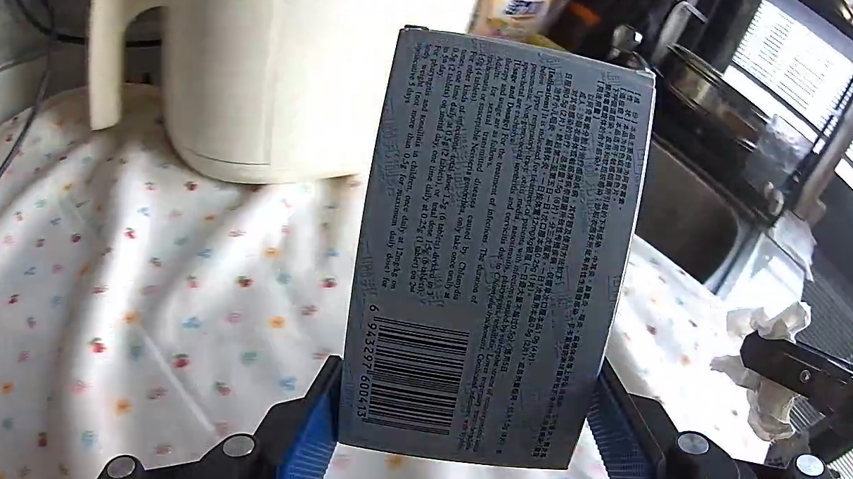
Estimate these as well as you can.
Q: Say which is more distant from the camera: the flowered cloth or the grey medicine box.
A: flowered cloth
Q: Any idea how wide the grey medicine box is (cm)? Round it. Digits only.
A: 6
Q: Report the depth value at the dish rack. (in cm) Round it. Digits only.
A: 60
